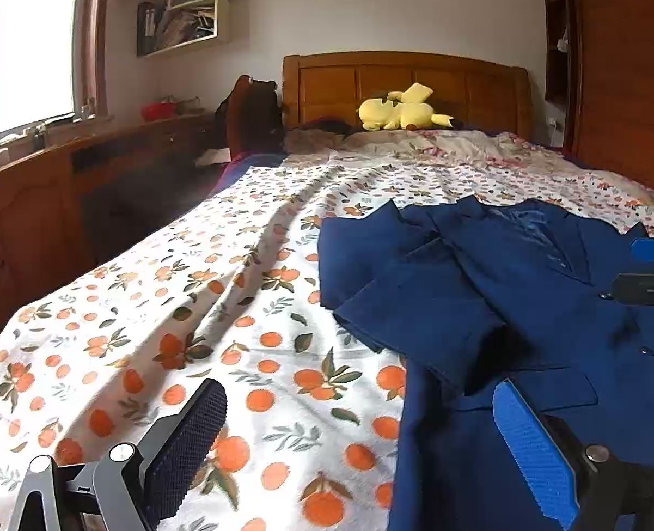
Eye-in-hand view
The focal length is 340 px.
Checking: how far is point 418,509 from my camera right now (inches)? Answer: 4.9 inches
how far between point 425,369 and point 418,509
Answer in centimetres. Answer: 11.6 centimetres
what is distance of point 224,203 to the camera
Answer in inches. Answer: 30.2 inches
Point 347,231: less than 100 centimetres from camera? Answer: yep
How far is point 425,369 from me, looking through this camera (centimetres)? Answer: 22.9 centimetres
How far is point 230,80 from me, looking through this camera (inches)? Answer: 71.6 inches
